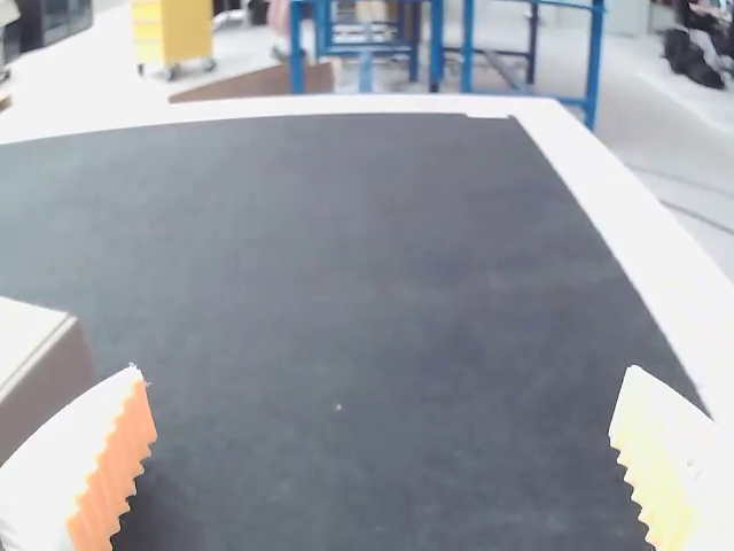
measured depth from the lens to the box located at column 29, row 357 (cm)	27.3
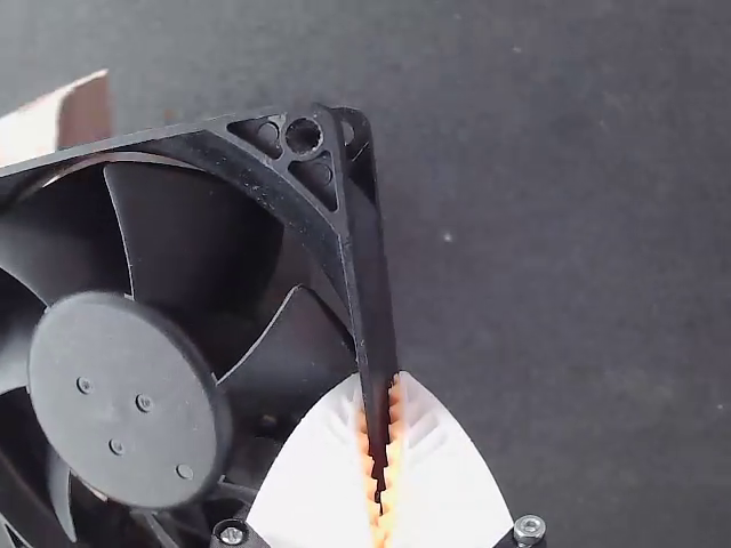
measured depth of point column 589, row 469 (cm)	32.3
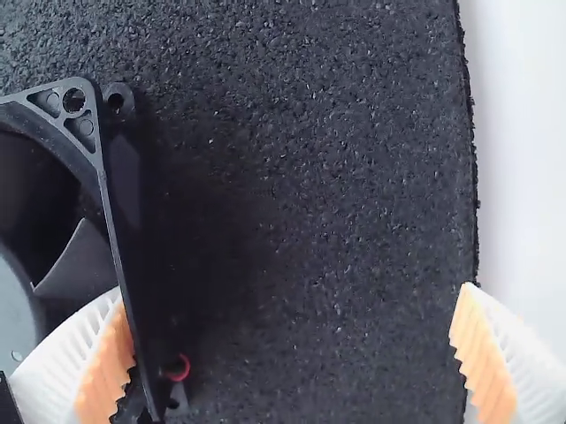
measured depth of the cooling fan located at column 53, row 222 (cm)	9.5
